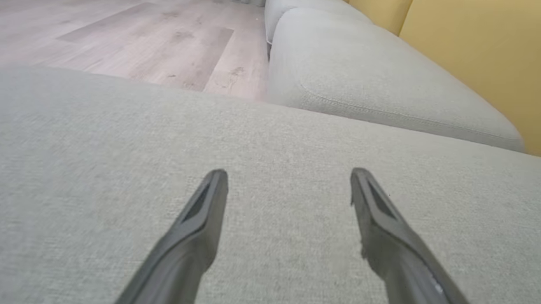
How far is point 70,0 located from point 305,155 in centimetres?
242.4

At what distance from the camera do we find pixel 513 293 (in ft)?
0.682

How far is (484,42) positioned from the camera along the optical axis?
913mm

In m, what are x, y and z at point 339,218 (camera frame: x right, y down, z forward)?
(0.054, 0.052, 0.239)

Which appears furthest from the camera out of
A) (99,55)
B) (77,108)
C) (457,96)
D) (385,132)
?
(99,55)

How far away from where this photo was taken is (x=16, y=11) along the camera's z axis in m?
1.648

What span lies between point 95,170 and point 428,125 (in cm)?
59.0

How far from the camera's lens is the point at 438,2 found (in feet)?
4.025

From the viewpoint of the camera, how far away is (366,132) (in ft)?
1.290

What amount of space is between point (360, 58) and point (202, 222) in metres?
0.764

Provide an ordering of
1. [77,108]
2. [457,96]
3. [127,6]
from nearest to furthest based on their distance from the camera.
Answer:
[77,108] → [457,96] → [127,6]

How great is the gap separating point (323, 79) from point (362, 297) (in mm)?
520

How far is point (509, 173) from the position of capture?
0.367 m

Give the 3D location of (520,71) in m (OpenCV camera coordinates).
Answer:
(0.653, -0.211, 0.761)

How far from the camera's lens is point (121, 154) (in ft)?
0.853

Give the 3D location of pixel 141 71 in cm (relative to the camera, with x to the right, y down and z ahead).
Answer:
(-54.1, -34.0, 133.3)

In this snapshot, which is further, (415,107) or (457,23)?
(457,23)

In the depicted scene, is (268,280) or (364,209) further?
(268,280)

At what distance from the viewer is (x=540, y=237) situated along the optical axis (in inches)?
10.37

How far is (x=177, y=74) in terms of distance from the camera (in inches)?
54.16

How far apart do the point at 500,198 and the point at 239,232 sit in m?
0.277

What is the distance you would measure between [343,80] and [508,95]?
0.505m

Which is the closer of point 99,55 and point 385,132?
point 385,132
